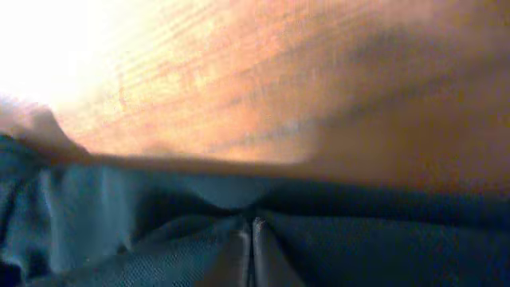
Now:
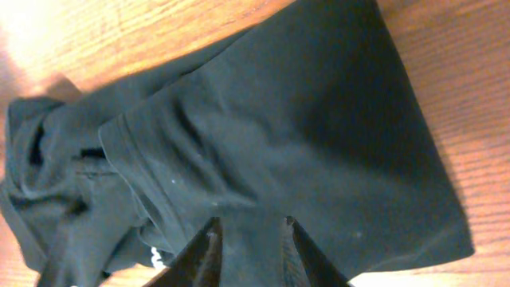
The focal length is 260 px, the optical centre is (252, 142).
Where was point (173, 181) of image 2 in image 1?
out of view
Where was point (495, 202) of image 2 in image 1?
out of view
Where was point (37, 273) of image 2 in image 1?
out of view
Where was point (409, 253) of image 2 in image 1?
out of view
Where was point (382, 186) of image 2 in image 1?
out of view
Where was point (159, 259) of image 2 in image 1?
out of view
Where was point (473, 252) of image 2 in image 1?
out of view
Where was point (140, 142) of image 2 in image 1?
out of view
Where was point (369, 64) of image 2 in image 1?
out of view
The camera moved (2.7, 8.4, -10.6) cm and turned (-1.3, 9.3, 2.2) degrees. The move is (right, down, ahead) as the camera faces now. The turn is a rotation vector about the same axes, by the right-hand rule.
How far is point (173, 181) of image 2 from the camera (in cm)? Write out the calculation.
Same point in image 1: out of view, so can't triangulate
Depth by eye: about 22.1 cm
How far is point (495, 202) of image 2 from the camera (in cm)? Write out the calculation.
Same point in image 1: out of view, so can't triangulate
Depth by eye: about 14.6 cm
